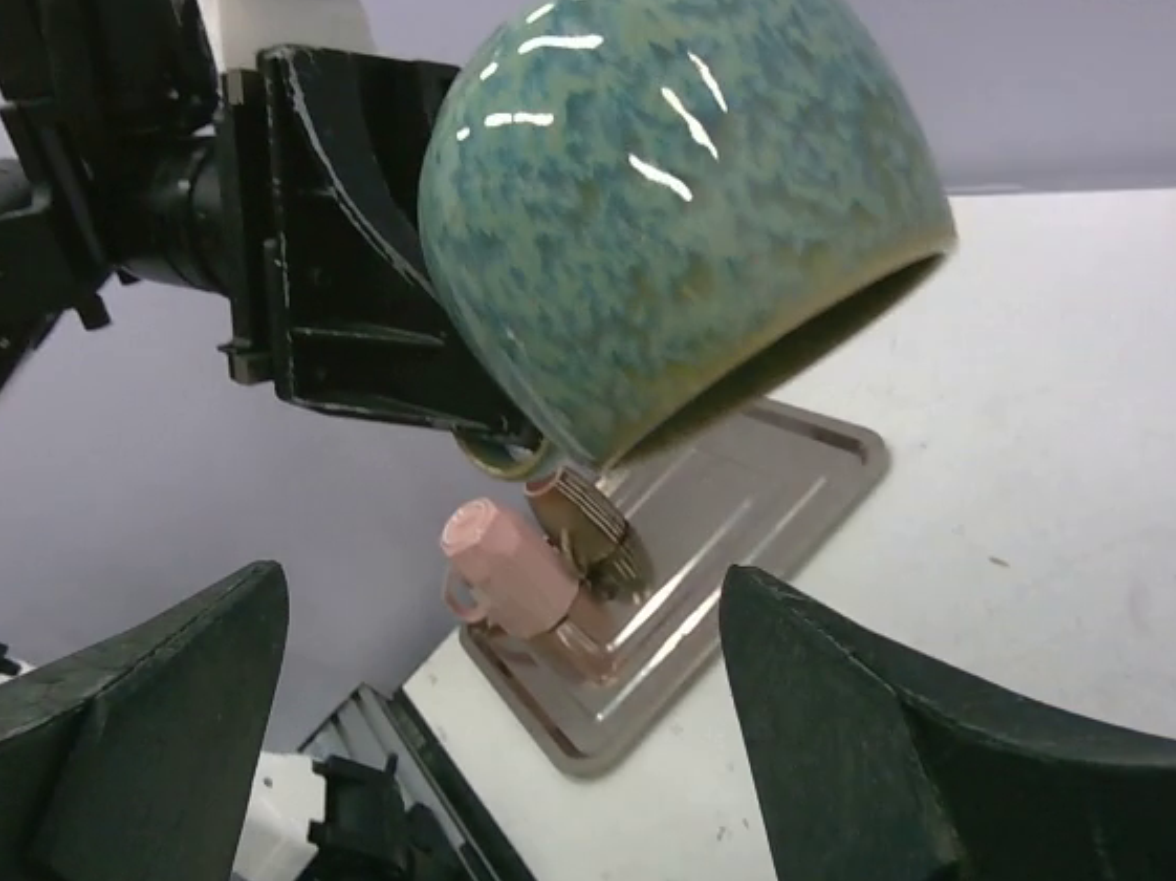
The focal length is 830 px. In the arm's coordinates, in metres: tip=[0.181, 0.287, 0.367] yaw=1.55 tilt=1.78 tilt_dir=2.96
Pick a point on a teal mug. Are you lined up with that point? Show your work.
Teal mug: pixel (680, 179)
Spot straight below the gripper: below the image
Gap right in the image ≈ 0.062 m
Gap up in the image ≈ 0.018 m
Image right, in the arm's axes = (cos(yaw), sin(yaw)) = (cos(1.55), sin(1.55)) = (0.021, 1.000)
Image up, in the arm's axes = (-sin(yaw), cos(yaw)) = (-1.000, 0.021)
Move = gap right × image right + gap up × image up = 0.062 × (0.021, 1.000) + 0.018 × (-1.000, 0.021) = (-0.017, 0.062) m
New position = tip + move = (0.181, 0.287) + (-0.017, 0.062) = (0.164, 0.349) m
Distance to move = √((-0.017)² + 0.062²) = 0.064 m
Lined up (within 0.02 m)? 0.064 ≥ 0.02, so no
